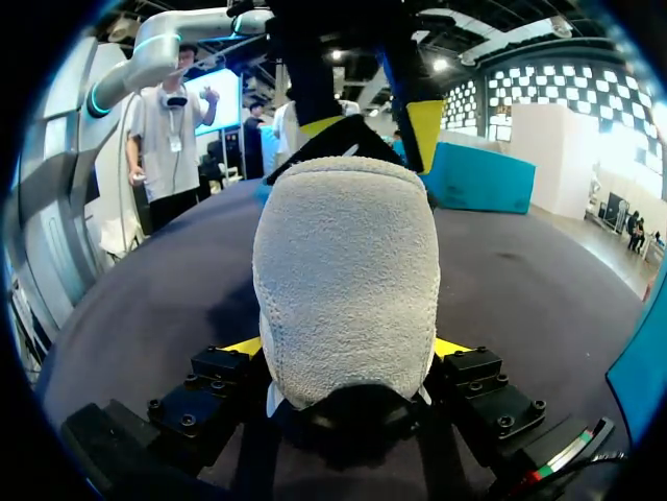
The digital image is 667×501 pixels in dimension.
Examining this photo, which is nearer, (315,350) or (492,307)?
(315,350)

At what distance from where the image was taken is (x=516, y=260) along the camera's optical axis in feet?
0.774

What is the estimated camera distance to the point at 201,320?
0.509ft

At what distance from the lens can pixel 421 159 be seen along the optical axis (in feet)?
0.305

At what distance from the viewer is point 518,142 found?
142.49 inches

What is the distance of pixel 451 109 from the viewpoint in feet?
16.974

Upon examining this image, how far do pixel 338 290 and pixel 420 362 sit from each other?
39mm

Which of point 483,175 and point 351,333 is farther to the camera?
point 483,175

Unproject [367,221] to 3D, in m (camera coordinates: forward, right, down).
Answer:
(0.071, 0.006, -0.011)

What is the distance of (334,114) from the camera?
0.097m

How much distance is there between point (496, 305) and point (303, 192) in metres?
0.193

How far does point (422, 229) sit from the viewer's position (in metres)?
0.074

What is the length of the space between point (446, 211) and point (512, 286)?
0.821 feet

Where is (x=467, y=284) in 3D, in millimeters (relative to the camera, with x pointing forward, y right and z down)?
(199, 122, 29)

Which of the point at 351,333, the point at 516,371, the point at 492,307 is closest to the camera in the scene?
the point at 351,333

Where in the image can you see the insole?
(354, 141)

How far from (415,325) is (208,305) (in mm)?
187

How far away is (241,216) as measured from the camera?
1.310 feet
